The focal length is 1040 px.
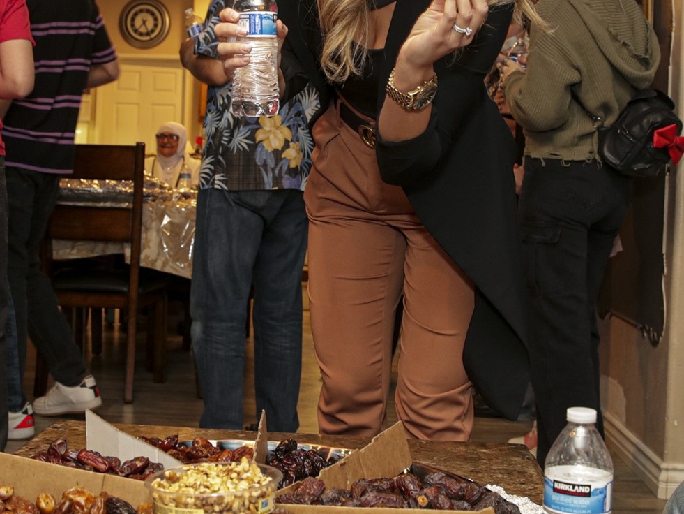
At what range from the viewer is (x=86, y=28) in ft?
10.6

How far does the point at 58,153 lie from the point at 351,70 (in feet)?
6.17

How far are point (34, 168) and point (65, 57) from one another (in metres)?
0.35

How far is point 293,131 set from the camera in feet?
8.73

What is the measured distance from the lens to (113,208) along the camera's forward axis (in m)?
4.01

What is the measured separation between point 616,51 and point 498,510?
74.8 inches

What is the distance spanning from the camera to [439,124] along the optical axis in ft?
4.95

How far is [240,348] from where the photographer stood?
274 centimetres

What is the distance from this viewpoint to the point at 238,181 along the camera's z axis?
8.59 ft

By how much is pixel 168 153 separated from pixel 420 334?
16.4 feet

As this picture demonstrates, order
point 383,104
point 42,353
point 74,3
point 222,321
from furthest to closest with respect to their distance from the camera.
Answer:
point 42,353, point 74,3, point 222,321, point 383,104

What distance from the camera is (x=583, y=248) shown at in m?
2.81

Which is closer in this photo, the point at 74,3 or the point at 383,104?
the point at 383,104

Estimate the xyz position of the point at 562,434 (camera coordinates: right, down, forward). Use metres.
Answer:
(0.25, 0.20, 1.17)

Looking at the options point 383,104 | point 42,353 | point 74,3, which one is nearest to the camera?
point 383,104

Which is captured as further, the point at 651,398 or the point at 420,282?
the point at 651,398

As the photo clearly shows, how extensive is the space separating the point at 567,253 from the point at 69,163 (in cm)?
156

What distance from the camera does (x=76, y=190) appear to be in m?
4.15

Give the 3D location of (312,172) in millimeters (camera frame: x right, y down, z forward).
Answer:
(-50, -147, 1811)

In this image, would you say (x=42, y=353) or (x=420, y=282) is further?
(x=42, y=353)

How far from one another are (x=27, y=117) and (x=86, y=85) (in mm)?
259

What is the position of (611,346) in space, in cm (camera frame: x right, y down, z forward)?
(98, 32, 377)

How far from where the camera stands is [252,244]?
2.70m
